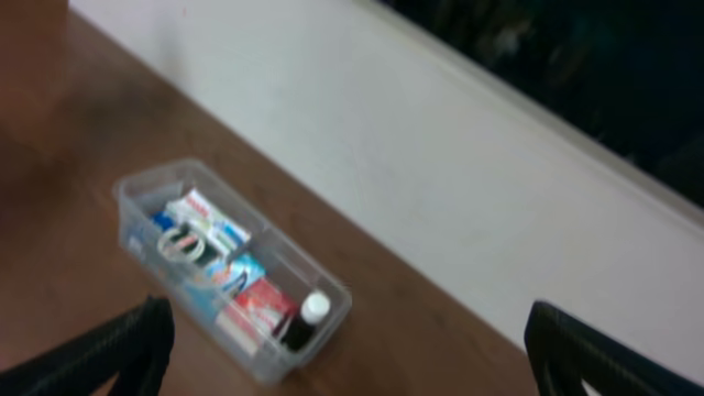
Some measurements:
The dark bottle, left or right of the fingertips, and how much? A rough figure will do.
4 centimeters to the left.
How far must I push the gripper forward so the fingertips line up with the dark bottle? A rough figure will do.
Roughly 25 centimeters.
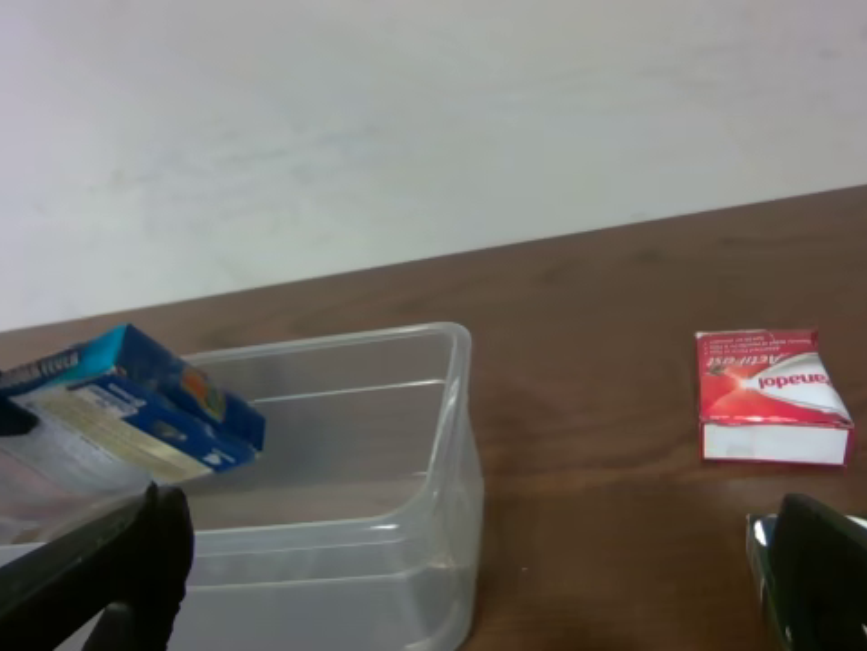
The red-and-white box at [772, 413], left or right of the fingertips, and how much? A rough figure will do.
15 centimeters to the right.
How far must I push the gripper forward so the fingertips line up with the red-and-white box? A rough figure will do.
Roughly 18 centimeters.
